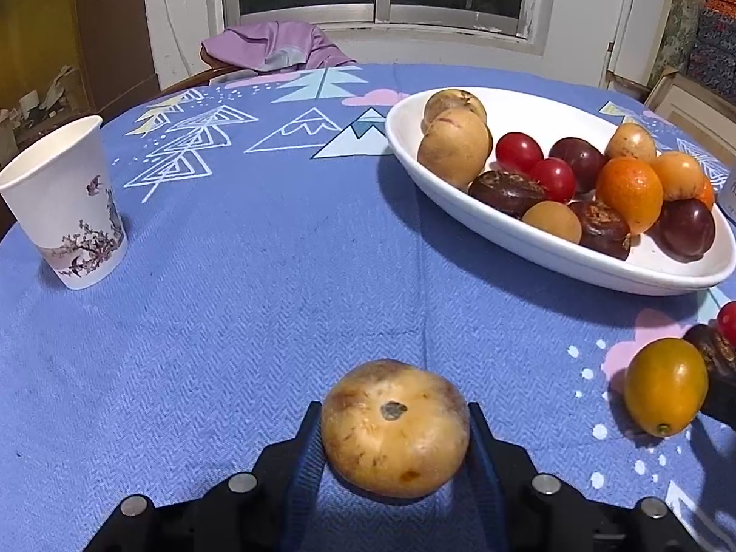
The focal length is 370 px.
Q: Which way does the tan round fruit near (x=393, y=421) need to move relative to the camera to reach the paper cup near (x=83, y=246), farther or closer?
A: farther
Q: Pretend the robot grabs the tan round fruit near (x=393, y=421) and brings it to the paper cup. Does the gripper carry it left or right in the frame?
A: left
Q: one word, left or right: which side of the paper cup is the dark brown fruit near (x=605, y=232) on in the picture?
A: right
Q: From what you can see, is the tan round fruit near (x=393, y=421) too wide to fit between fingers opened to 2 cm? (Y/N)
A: Y
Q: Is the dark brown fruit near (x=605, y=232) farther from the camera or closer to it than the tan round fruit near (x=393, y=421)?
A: farther
